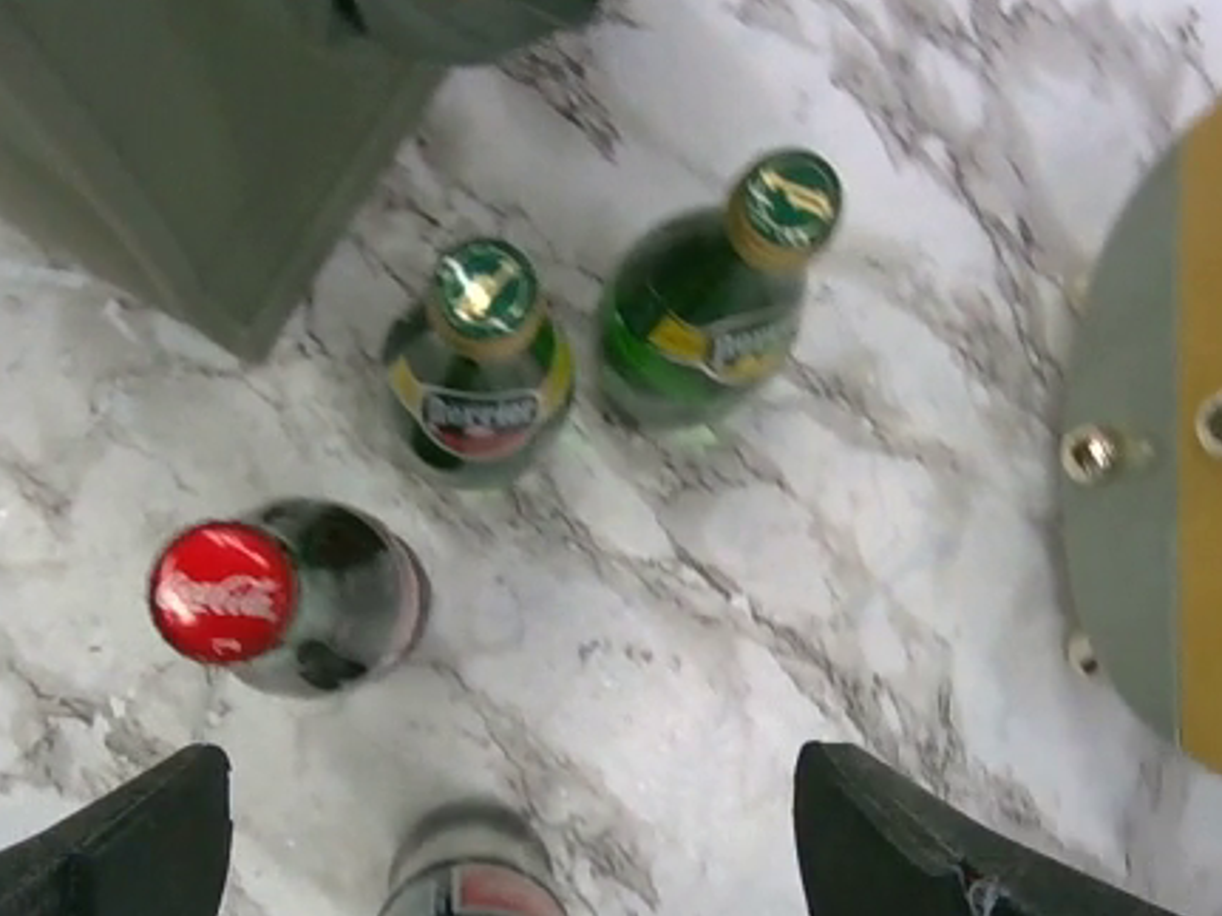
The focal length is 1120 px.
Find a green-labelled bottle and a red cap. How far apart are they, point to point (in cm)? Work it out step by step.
Green-labelled bottle: pixel (707, 296), depth ≈ 32.3 cm
Red cap: pixel (222, 585), depth ≈ 20.6 cm
Difference across the image ≈ 13.6 cm
Depth difference = 32.3 − 20.6 = 11.7 cm
Straight-line distance = √(difference across the image² + depth difference²) = √(13.6² + 11.7²) = 17.9 cm
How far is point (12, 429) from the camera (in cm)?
43.8
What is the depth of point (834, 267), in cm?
46.6
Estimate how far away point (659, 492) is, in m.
0.461
